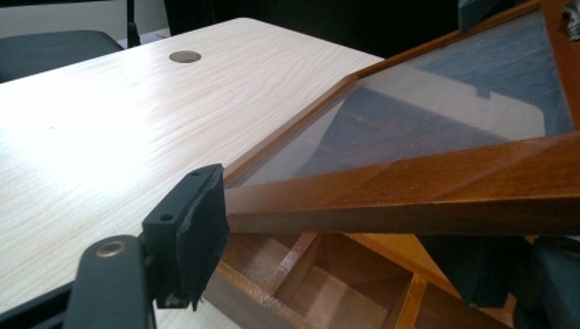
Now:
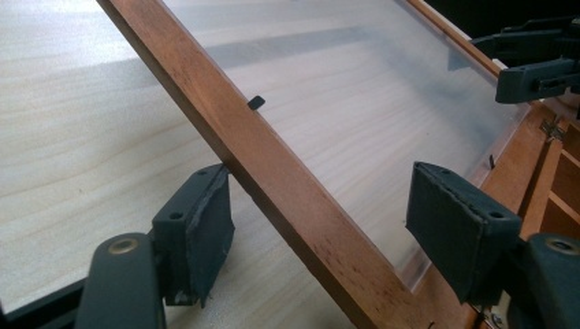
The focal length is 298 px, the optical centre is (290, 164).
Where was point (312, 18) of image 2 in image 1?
[190, 84]
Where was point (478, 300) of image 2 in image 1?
on the gripper
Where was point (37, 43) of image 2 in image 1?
[6, 163]
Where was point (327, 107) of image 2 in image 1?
[195, 138]
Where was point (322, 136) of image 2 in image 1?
[189, 156]
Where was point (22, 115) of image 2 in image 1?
[2, 200]
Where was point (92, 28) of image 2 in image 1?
[36, 145]
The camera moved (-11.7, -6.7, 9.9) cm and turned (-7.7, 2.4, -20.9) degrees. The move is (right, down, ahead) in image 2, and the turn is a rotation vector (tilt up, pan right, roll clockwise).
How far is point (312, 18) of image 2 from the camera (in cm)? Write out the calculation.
Same point in image 1: (190, 84)
Lens distortion: small
Without the rotation = (190, 84) rotated by (7.7, -2.4, 20.9) degrees = (216, 3)
Parallax in x = 216 - 312 = -96 px
Pixels from centre = 216 - 290 = -74 px
Depth = (focal length * move right - pixels from centre * move ahead) / parallax = (298 * (-11.7) - (-74) * 9.9) / (-96) = (-3486.6 - (-732.6)) / (-96) = -2754 / (-96) = 28.7 cm
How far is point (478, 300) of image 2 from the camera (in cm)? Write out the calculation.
Same point in image 1: it moves with the camera, so can't triangulate
Depth ≈ 6.7 cm
